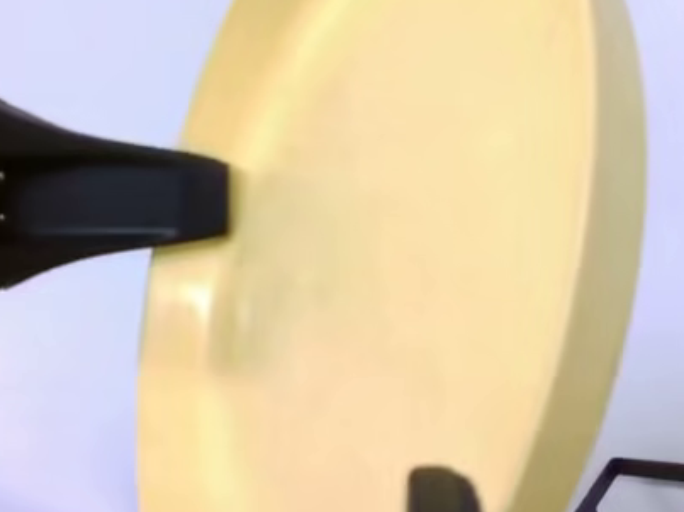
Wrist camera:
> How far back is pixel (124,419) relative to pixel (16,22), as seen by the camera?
6.5 inches
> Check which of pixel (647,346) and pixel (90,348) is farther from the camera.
pixel (90,348)
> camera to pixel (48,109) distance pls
29.9 inches
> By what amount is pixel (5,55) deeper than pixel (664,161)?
9.0 inches
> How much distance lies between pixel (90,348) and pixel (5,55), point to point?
10.6 inches
